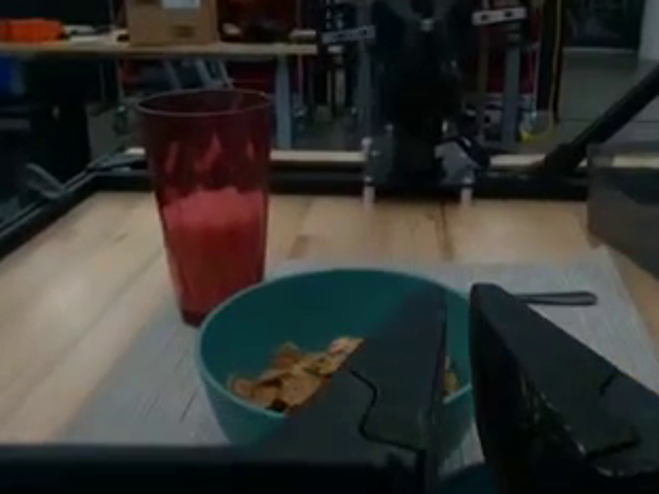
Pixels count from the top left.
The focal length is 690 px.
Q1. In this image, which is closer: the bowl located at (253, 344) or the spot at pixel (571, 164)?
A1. the bowl located at (253, 344)

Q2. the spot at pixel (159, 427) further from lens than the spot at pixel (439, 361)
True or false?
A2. true

